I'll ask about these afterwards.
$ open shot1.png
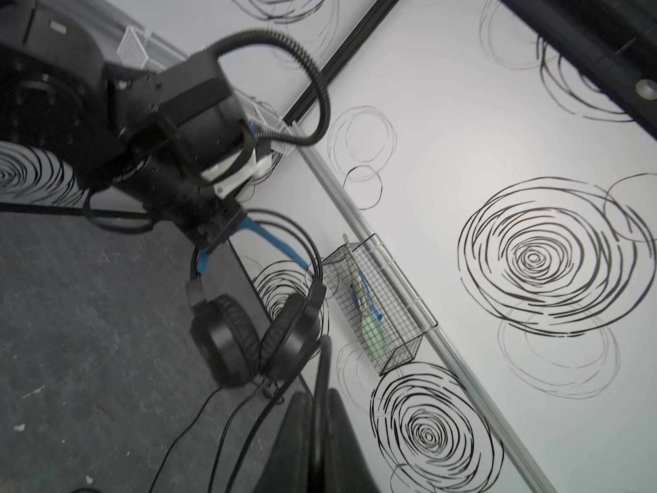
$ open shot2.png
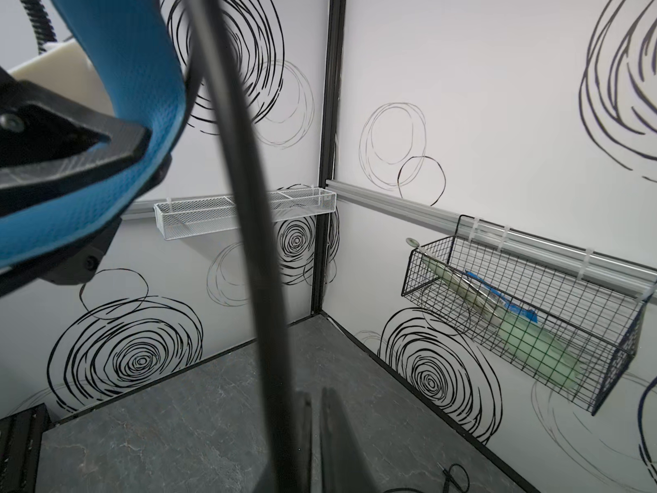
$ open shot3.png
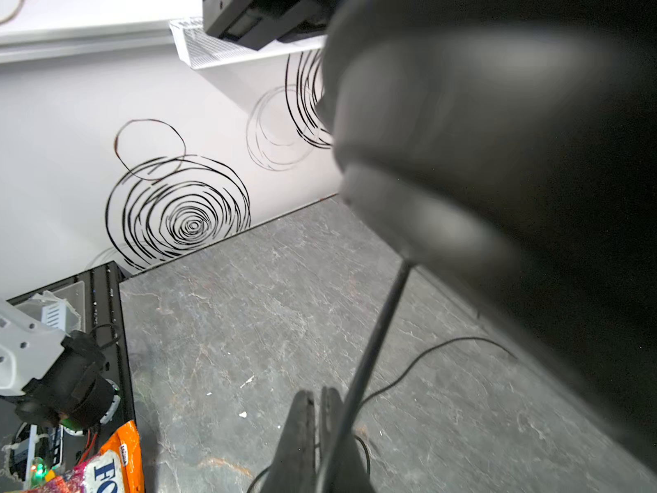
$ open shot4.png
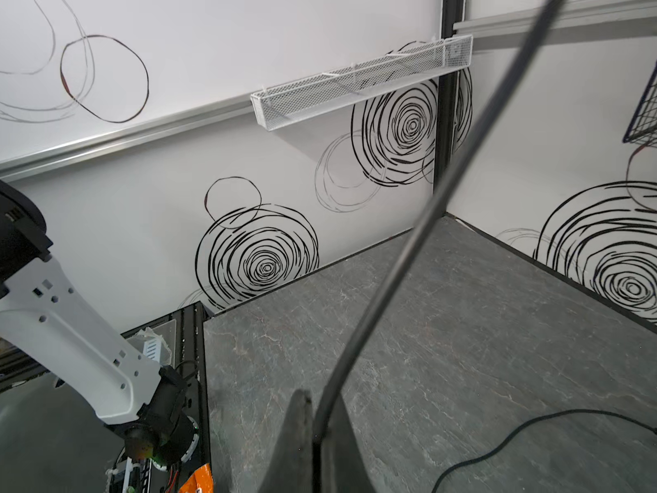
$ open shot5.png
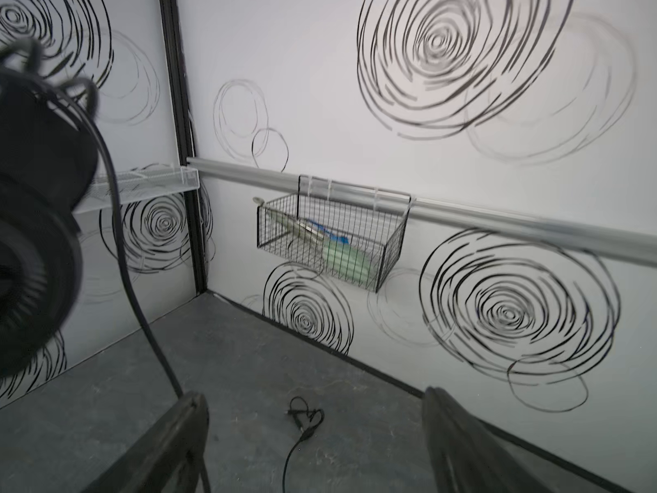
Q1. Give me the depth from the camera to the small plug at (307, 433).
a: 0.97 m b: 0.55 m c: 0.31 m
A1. b

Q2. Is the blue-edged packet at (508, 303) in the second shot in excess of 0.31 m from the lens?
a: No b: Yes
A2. b

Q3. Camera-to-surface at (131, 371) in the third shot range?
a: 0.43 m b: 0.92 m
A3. a

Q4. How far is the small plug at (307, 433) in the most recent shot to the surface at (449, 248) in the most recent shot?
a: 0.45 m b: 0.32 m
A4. a

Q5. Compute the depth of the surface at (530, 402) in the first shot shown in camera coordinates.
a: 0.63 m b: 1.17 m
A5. a

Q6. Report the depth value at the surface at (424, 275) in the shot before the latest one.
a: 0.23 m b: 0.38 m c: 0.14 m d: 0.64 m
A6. d

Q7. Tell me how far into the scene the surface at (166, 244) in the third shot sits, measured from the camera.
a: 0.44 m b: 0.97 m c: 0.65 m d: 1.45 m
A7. c

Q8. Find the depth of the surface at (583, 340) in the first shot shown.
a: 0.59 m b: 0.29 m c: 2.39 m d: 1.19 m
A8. a

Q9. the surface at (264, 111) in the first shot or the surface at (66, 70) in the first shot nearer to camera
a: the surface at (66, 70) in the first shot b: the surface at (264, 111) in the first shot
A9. a

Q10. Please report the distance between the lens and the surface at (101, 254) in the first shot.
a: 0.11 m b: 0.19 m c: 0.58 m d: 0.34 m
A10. c

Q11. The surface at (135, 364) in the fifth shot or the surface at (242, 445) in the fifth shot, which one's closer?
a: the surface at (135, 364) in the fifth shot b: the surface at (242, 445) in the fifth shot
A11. b

